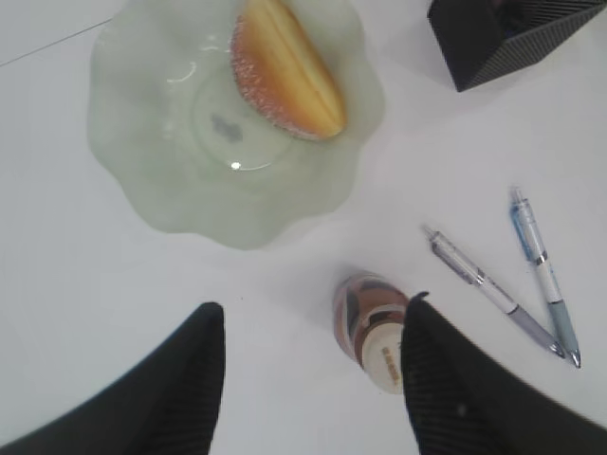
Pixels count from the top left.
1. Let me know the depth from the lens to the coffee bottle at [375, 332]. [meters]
~0.230 m.
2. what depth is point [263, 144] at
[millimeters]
~389 mm.
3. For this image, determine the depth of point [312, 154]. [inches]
~15.1 in.
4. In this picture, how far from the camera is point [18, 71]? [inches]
~15.9 in.
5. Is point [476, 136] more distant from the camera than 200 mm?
Yes.
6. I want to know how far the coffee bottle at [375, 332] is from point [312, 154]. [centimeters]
~19.0 cm.
